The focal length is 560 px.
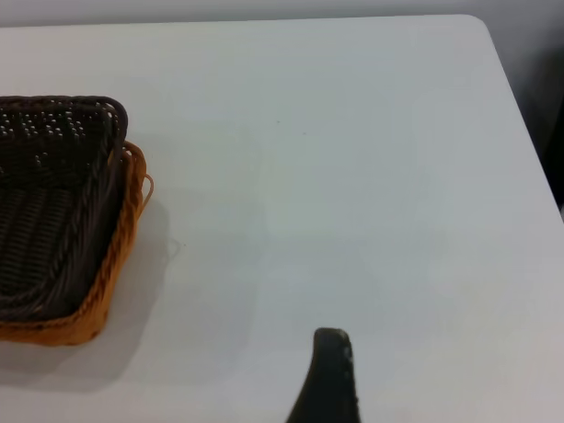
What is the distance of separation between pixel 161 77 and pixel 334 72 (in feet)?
0.72

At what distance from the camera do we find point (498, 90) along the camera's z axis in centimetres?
69.3

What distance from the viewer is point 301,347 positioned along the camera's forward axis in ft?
1.64

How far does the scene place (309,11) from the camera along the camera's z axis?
812mm

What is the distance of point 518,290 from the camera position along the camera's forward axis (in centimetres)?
53.4

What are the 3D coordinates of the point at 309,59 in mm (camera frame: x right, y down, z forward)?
(36, -198, 731)

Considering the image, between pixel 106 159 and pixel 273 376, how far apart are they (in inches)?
9.07

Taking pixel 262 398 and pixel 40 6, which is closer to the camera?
pixel 262 398

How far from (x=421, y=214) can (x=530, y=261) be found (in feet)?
0.36

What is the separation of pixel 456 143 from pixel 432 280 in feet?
0.60

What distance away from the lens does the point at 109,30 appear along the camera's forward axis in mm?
772

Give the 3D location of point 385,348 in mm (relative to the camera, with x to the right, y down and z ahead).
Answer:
(92, 122, 501)

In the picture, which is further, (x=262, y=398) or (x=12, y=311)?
(x=262, y=398)

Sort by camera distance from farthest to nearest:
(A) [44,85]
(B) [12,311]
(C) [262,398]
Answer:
1. (A) [44,85]
2. (C) [262,398]
3. (B) [12,311]

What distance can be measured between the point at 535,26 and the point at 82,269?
0.75m

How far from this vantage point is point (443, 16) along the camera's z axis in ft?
2.55

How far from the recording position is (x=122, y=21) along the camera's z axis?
0.82 m

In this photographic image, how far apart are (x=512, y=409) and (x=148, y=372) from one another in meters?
0.31

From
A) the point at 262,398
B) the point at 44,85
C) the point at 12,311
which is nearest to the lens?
the point at 12,311

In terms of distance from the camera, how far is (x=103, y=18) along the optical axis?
0.82m

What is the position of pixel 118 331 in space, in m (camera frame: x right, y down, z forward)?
(-0.149, 0.110, 0.511)

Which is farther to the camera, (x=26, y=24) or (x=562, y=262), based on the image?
(x=26, y=24)

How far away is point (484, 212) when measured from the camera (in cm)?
58.6
